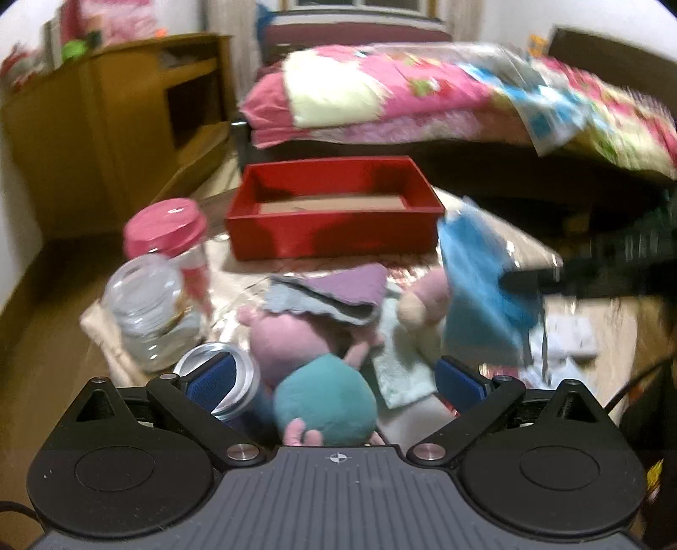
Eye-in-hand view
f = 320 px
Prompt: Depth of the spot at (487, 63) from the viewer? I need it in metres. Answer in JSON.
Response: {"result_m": 0.599}

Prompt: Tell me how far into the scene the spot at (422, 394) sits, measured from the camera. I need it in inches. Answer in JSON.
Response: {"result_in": 9.5}

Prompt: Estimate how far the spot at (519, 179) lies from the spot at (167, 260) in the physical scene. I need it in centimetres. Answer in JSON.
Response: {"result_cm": 83.3}

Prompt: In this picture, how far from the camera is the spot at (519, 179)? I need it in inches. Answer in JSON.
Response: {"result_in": 28.0}

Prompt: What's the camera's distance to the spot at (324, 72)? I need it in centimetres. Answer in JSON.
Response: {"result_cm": 56.7}

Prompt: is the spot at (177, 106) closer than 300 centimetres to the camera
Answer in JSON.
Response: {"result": true}

